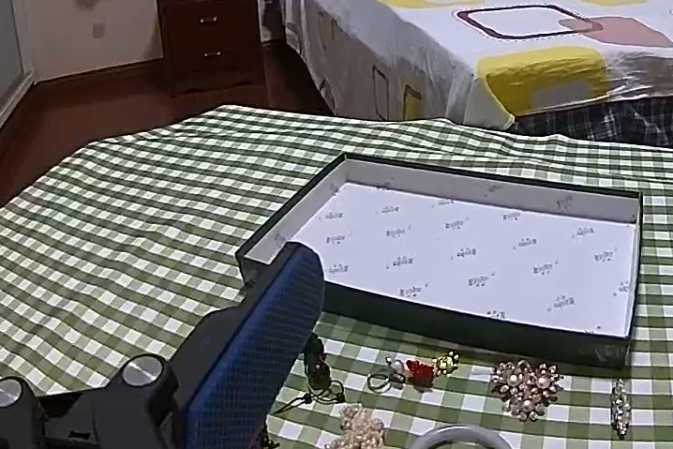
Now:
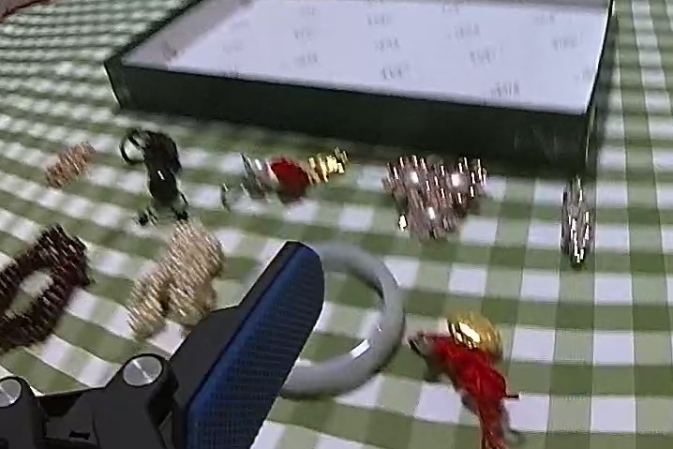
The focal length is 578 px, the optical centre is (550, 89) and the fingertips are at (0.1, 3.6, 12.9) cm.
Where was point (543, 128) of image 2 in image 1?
[596, 343]
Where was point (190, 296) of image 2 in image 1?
out of view
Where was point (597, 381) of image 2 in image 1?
out of view
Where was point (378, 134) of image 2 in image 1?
[477, 340]
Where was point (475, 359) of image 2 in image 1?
out of view
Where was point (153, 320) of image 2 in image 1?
out of view
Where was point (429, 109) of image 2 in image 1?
[515, 329]
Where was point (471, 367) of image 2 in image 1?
out of view
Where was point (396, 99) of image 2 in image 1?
[491, 321]
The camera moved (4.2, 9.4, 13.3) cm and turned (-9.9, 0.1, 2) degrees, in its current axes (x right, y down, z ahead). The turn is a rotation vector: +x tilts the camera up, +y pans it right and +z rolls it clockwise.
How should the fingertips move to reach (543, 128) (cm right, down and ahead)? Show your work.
In image 1: (596, 343)
Lens distortion: too large to triangulate
Estimated depth: about 27.0 cm
Right of the camera = (x - centre x) * depth / focal length = (543 - 550) * 27.0 / 578 = -0.3 cm
Down from the camera = (y - centre y) * depth / focal length = (128 - 89) * 27.0 / 578 = 1.8 cm
From the fingertips = (right, down, depth) - fingertips = (-0.3, 1.8, 27.0) - (0.1, 3.6, 12.9) = (-0.4, -1.8, 14.1) cm
Would the fingertips close on that exact spot? no
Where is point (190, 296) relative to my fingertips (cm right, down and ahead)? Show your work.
In image 1: out of view, so can't triangulate
Estimated depth: about 18.3 cm
Right of the camera: about -14.1 cm
Down from the camera: about 8.1 cm
From the fingertips = (right, down, depth) - fingertips = (-14.1, 8.1, 18.3) - (0.1, 3.6, 12.9) = (-14.2, 4.5, 5.4) cm
Would the fingertips close on that exact spot? no
